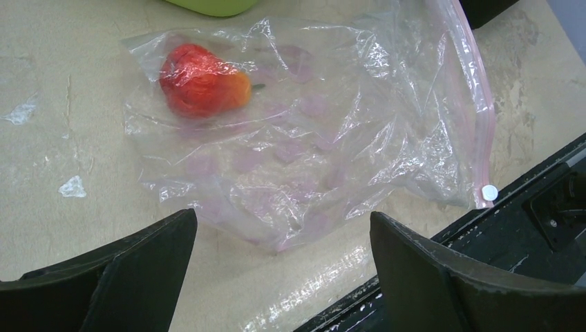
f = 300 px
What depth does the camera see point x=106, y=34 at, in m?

The depth is 0.262 meters.

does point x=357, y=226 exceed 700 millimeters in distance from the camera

No

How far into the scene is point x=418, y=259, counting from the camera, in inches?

3.5 inches.

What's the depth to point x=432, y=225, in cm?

That's 33.0 centimeters.

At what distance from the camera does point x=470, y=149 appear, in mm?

Its depth is about 267 millimeters.

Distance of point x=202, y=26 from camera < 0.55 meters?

Yes

